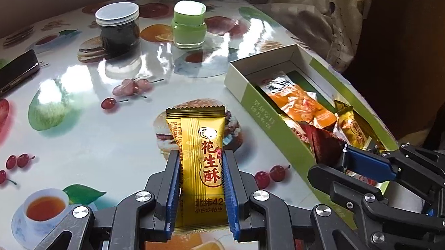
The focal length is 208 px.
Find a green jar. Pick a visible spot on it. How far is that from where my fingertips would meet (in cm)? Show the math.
Where the fingertips would meet: at (198, 158), depth ≈ 13.1 cm
Green jar: at (189, 23), depth ≈ 28.7 cm
Ahead = object depth − fingertip depth = 28.7 − 13.1 = 15.6 cm
Right of the fingertips ≈ -1.4 cm
Down from the fingertips ≈ -15.3 cm
Total distance = √(ahead² + right² + down²) = √(15.6² + (-1.4)² + (-15.3)²) = 21.9 cm
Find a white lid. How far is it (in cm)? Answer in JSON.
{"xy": [118, 12], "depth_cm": 27.3}
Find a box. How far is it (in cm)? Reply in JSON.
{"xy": [255, 110], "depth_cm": 23.1}
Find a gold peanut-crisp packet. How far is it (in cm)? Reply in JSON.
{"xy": [201, 148], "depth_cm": 11.5}
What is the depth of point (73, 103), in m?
0.228
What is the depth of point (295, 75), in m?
0.302
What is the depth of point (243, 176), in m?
0.095
